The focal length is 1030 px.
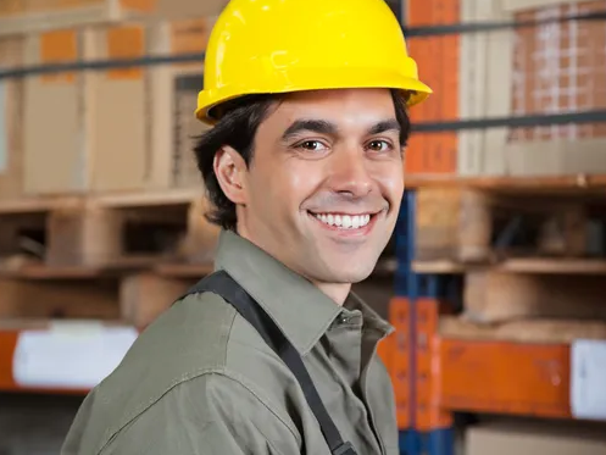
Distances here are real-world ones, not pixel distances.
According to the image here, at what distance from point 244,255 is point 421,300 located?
147 cm

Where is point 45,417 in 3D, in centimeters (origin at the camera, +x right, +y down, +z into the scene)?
(-114, 84, 458)

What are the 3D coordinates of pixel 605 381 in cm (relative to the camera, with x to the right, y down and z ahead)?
(90, 46, 303)

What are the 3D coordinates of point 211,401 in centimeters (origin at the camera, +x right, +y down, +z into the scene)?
(-15, 28, 166)

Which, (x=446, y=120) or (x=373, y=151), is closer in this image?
(x=373, y=151)

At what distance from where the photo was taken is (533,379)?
3.20 m

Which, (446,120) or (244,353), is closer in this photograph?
(244,353)

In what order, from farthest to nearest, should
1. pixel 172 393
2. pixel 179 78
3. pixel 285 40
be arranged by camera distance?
1. pixel 179 78
2. pixel 285 40
3. pixel 172 393

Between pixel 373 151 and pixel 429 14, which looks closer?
pixel 373 151

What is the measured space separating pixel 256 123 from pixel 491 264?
146 cm

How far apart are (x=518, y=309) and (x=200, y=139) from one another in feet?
5.14

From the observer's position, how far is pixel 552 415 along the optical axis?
10.4ft

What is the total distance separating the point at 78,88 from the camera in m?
4.16

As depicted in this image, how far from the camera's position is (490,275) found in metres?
3.34

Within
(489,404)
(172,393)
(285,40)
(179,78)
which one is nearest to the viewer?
(172,393)

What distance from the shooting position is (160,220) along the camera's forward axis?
447cm

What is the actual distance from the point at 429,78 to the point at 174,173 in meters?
1.12

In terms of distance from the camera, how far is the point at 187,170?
397 cm

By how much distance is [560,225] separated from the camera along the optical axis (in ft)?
13.6

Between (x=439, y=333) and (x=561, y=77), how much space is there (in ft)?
3.01

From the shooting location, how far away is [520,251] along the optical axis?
4089 millimetres

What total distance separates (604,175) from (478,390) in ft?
2.59

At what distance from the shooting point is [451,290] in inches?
140
